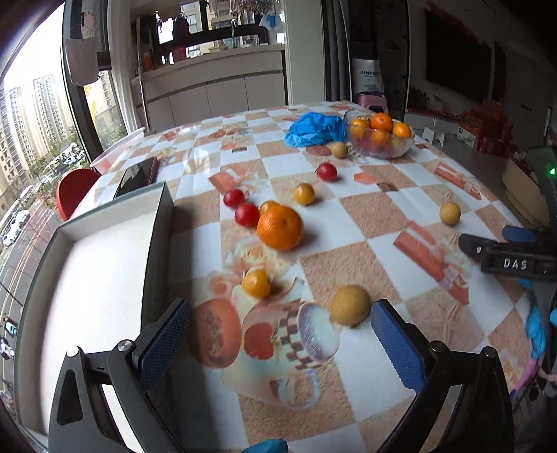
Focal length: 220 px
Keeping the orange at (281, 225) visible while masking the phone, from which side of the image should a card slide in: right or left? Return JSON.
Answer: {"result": "left"}
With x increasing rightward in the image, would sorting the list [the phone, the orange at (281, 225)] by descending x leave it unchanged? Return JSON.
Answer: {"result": "no"}
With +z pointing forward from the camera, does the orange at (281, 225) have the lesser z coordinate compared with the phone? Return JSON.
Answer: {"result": "yes"}
